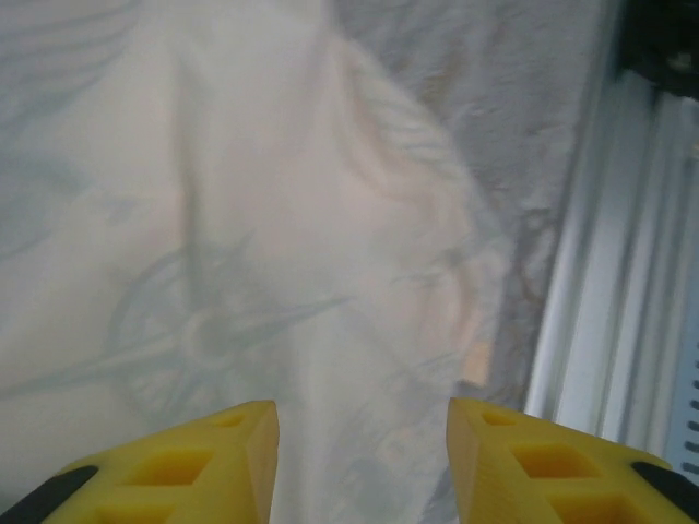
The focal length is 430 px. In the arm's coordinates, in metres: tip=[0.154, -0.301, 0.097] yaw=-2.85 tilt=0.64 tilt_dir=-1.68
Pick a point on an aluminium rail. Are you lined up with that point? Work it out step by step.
Aluminium rail: at (612, 274)
Going straight down, the gripper lands at: (303, 377)
Offset right in the picture ≈ 0.165 m
Offset up in the picture ≈ 0.046 m
Picture right, in the arm's axes = (cos(yaw), sin(yaw)) = (cos(-2.85), sin(-2.85)) = (-0.958, -0.287)
Picture up, in the arm's axes = (-sin(yaw), cos(yaw)) = (0.287, -0.958)
Move = offset right × picture right + offset up × picture up = 0.165 × (-0.958, -0.287) + 0.046 × (0.287, -0.958) = (-0.145, -0.091) m
Target = tip + move = (0.154, -0.301) + (-0.145, -0.091) = (0.009, -0.392) m
Length of the move = √((-0.145)² + (-0.091)²) = 0.171 m
Lined up (within 0.02 m)? 0.171 ≥ 0.02, so no
